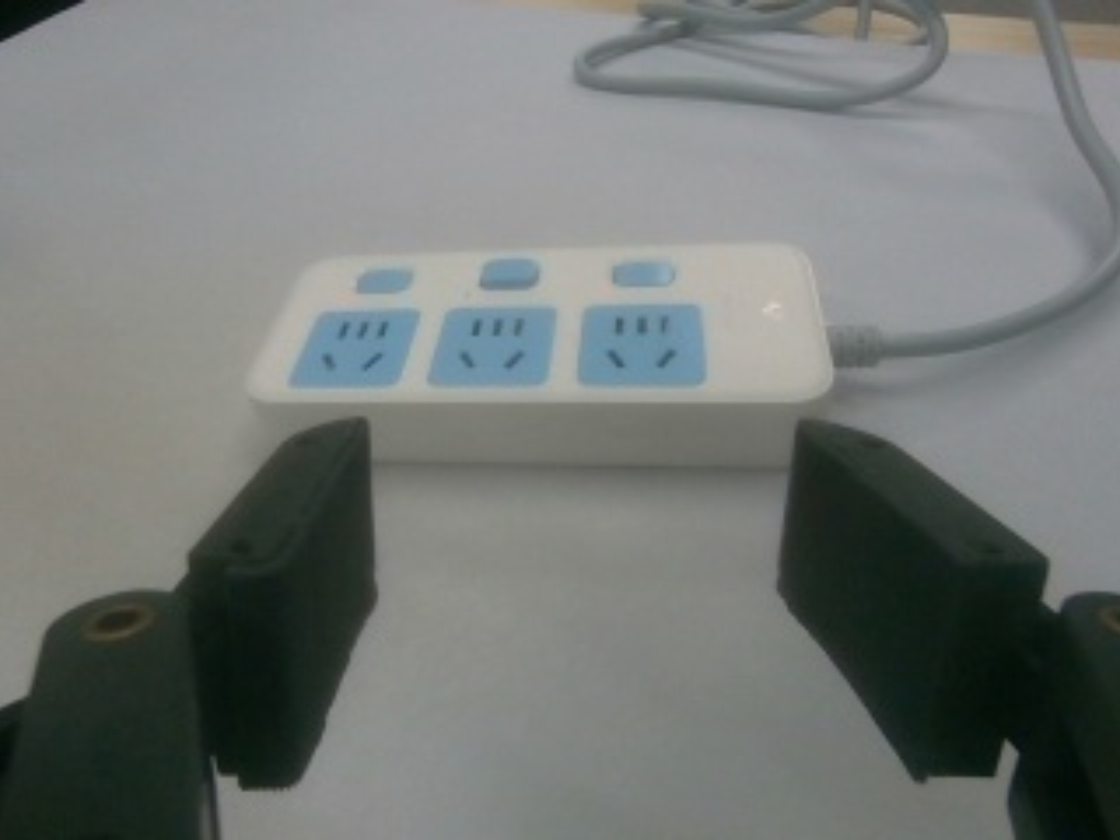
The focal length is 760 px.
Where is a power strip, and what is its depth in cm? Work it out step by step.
Pixel: (582, 355)
Opposite edges: (260, 355), (827, 355)
Size in the image = 827 - 260 = 567 px
True size: about 16.3 cm
Depth = focal length * true size / size in the image = 760 * 16.3 / 567 = 21.8 cm
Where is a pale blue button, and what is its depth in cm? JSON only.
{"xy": [512, 271], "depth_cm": 23.8}
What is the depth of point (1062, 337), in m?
0.235
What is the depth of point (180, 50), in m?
0.484
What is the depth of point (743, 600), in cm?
18.8
